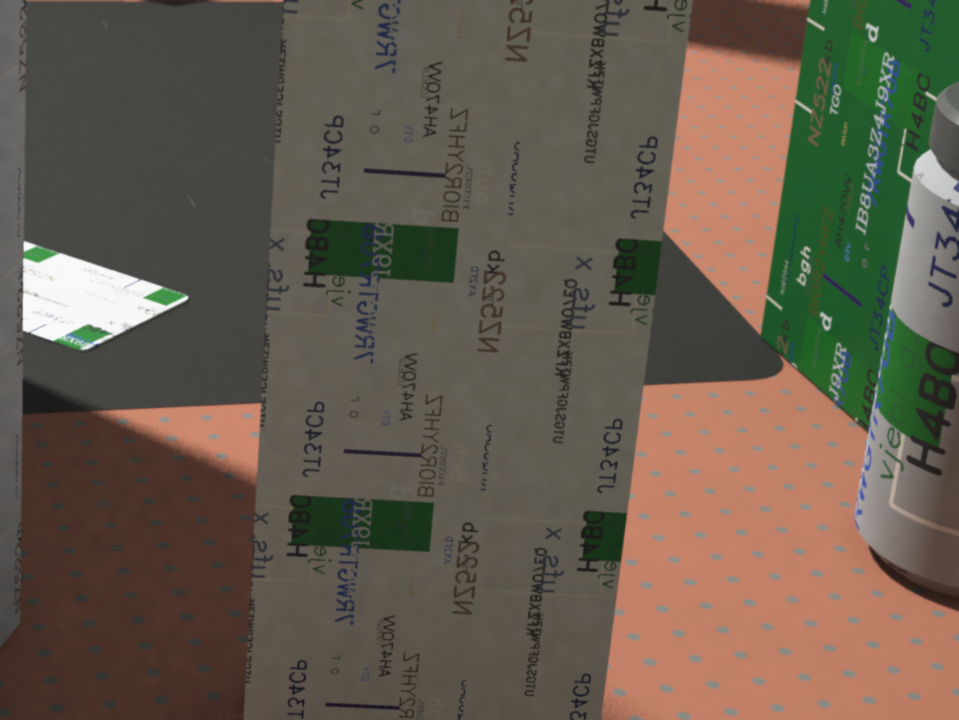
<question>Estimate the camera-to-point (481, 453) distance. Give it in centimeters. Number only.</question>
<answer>45.2</answer>
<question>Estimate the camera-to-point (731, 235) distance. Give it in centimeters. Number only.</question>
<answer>85.1</answer>
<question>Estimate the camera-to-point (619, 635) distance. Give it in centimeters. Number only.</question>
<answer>59.5</answer>
